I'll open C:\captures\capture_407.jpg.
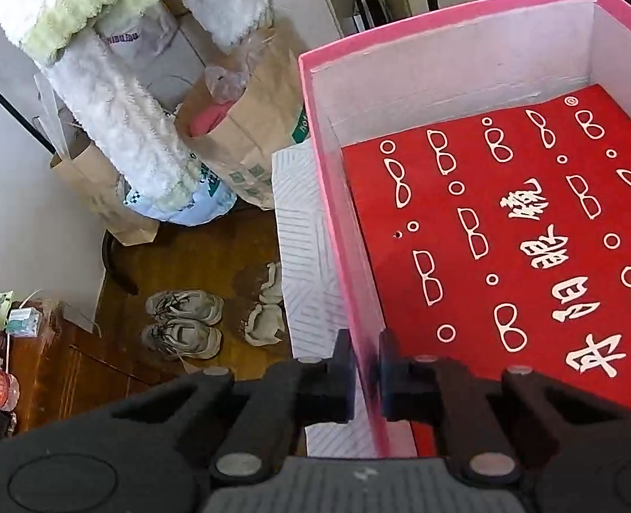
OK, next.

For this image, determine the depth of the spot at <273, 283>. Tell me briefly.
I'd say 106.8 centimetres.
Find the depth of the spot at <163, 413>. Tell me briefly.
8.1 centimetres.
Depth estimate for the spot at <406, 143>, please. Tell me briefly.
27.7 centimetres from the camera.
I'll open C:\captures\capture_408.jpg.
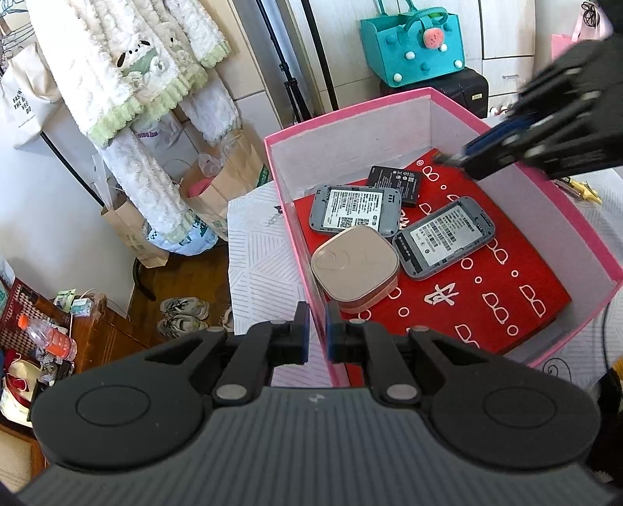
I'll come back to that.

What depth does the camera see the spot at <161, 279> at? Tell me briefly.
Somewhere near 124.5 centimetres.
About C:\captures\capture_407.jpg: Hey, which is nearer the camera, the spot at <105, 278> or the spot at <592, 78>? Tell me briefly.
The spot at <592, 78>, it seems.
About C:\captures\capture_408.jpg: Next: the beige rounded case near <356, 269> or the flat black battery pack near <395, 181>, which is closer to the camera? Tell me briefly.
The beige rounded case is closer to the camera.
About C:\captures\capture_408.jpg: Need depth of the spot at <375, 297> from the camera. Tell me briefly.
The depth is 24.8 centimetres.
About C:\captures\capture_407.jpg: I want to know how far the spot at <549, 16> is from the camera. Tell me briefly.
Its depth is about 21.4 centimetres.
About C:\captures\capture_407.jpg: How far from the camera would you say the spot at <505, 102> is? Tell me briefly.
26.7 centimetres, roughly.
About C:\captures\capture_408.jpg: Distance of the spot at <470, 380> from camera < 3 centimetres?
No
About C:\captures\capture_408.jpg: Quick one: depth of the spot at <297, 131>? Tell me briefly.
Maybe 29.7 centimetres.
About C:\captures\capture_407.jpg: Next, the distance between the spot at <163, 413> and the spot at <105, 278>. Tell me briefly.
They're about 130.3 centimetres apart.
